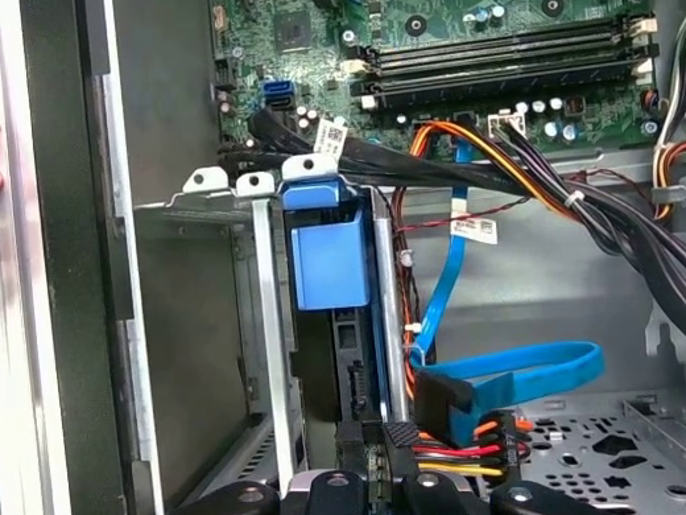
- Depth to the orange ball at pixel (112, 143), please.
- I don't see an orange ball.
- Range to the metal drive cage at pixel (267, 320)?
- Along the camera's viewing axis, the metal drive cage at pixel (267, 320) is 17.1 cm out.
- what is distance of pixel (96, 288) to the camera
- The camera depth at pixel (96, 288) is 15.8 cm.
